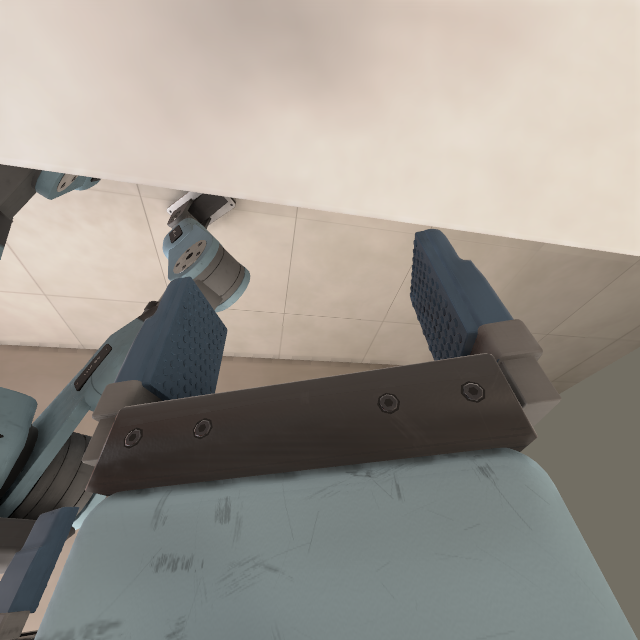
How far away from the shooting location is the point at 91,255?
116.0 cm

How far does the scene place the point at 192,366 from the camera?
4.33 inches

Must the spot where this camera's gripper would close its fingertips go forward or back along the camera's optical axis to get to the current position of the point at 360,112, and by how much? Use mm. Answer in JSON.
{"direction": "forward", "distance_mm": 31}

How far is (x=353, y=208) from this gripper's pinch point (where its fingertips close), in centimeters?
10.3

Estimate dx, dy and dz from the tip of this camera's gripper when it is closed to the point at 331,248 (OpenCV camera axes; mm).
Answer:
(55, -290, 1071)

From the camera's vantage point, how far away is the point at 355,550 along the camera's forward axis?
0.151ft

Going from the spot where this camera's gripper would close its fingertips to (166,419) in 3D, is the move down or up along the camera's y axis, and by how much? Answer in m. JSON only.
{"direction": "down", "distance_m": 0.040}

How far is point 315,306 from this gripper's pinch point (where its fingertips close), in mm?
1333

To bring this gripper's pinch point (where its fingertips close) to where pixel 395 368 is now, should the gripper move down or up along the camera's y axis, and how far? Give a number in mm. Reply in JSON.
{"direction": "down", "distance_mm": 27}

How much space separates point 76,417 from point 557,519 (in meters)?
0.602

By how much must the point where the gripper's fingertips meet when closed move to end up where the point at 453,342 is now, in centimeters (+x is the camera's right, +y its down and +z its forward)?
(4.8, 2.2, -4.1)

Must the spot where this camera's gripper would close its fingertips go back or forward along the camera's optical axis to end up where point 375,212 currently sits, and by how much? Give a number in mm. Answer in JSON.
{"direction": "forward", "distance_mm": 78}

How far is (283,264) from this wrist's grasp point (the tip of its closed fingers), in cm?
115.4

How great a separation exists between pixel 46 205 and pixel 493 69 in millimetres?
1386

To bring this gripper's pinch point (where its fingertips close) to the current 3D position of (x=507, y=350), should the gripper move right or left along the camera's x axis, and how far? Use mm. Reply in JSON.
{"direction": "right", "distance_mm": 52}

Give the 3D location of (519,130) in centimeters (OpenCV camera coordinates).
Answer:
(12.2, -11.6, 17.3)

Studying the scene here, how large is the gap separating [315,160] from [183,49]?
0.082 metres

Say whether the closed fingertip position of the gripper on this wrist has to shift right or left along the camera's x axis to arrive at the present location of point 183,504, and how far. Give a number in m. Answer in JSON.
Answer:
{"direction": "left", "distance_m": 0.021}

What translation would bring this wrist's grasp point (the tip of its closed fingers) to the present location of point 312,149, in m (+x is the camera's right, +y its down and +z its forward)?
(0.001, -0.090, 0.044)

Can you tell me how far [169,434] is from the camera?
67 millimetres
